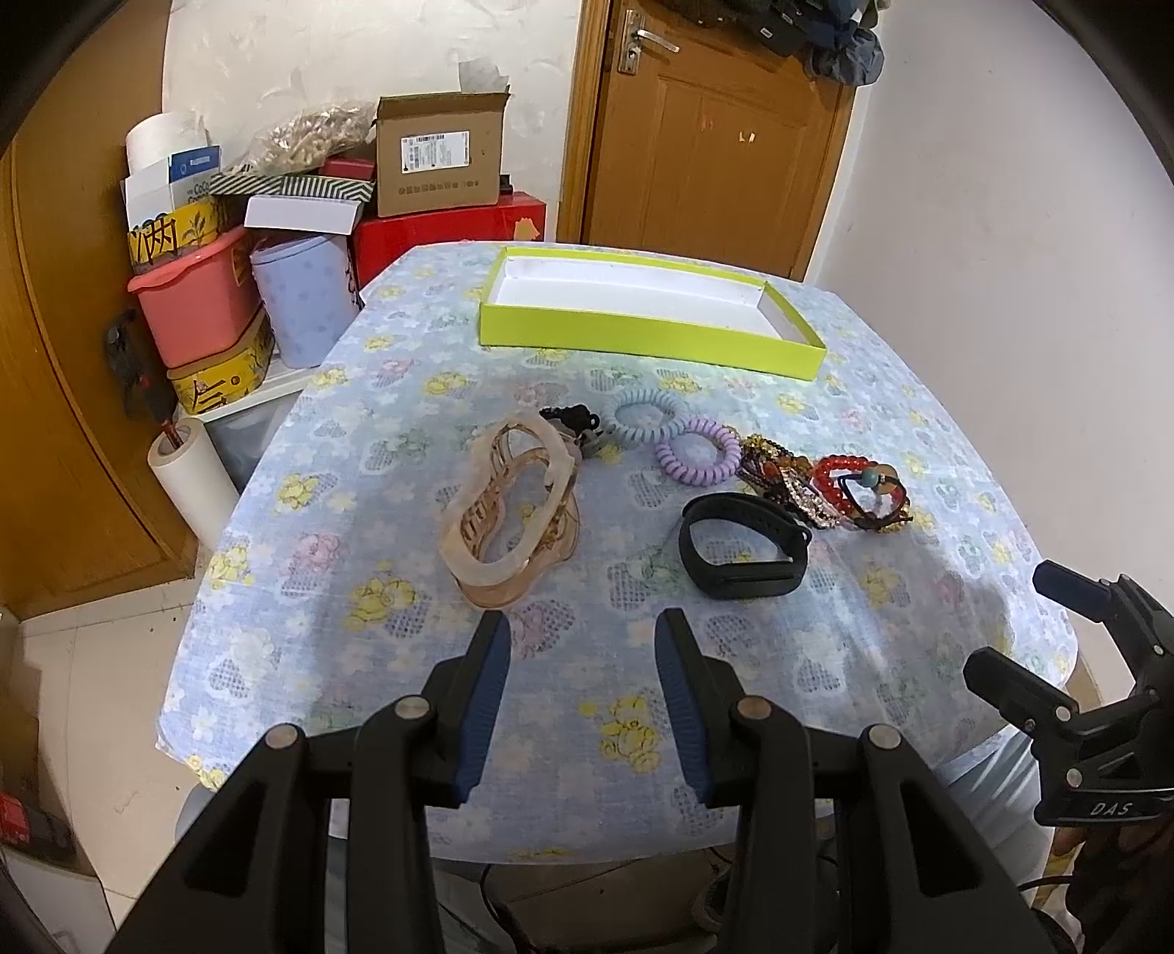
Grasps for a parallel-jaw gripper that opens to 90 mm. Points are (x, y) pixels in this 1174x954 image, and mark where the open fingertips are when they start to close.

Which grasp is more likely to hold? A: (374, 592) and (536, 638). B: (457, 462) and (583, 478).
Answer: B

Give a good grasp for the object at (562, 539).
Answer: [[440, 500], [594, 531]]

